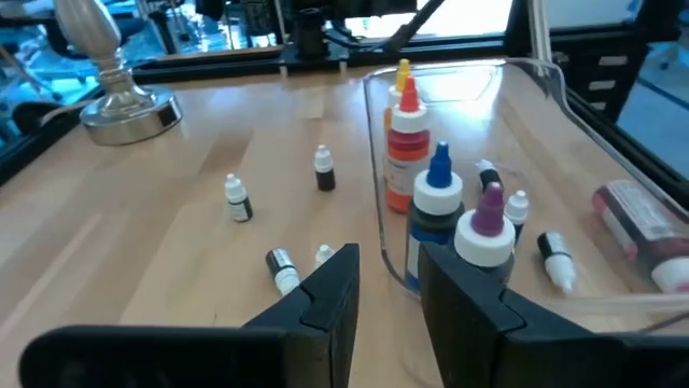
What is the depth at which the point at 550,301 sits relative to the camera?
0.249 meters

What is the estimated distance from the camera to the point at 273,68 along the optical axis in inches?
25.48

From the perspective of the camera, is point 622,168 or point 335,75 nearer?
point 622,168

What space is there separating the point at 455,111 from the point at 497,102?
6.7 cm

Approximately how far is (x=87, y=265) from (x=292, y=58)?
47.4 cm

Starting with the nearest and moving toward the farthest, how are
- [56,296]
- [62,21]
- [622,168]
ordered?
1. [56,296]
2. [622,168]
3. [62,21]

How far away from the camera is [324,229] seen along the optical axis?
0.323 m

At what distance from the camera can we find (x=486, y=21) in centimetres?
66.9

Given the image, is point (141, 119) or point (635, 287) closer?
point (635, 287)

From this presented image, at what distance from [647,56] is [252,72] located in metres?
0.721

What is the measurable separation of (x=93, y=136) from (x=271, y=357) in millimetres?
575

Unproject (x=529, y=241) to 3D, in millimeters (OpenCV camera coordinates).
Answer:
(153, 37, 293)

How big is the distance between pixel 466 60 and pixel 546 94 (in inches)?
6.96

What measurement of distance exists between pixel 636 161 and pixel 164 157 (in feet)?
1.800

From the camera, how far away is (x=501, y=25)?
659 mm

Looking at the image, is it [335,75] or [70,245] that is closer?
[70,245]

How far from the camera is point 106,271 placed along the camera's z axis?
0.301 m

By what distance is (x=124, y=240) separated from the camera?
1.080ft

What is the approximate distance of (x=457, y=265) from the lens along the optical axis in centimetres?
8.6

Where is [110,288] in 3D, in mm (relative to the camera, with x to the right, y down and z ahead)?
(-197, 75, 286)

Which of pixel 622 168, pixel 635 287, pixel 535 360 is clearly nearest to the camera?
pixel 535 360

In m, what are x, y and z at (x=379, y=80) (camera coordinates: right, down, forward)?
(0.054, -0.200, 0.592)

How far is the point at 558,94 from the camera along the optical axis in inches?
19.76
